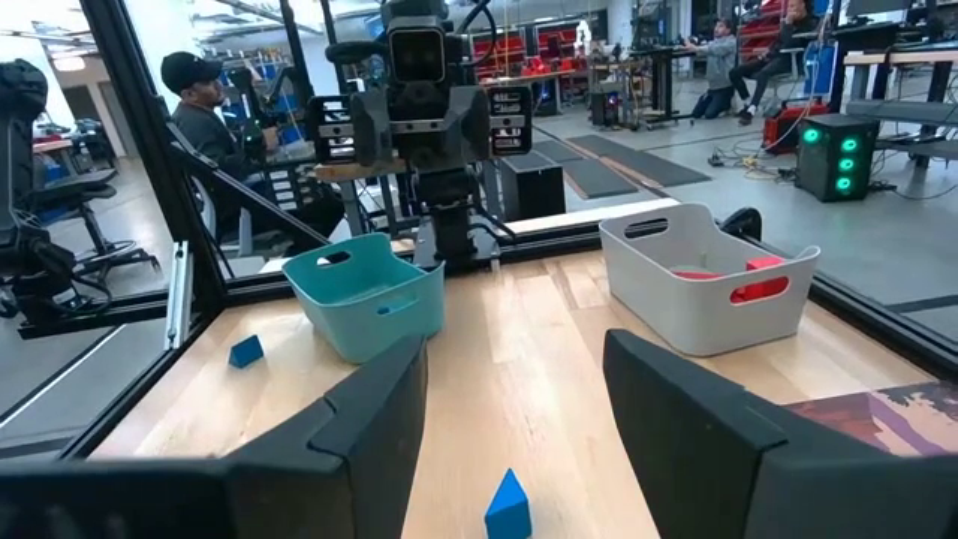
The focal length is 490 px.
> how about the blue bar block near (506,515), up or down from the tool axis in the gripper cam?
Options: up | down
down
> would 9 cm of forward travel leave the gripper short of the blue bar block near (506,515)
Options: No | Yes
Yes
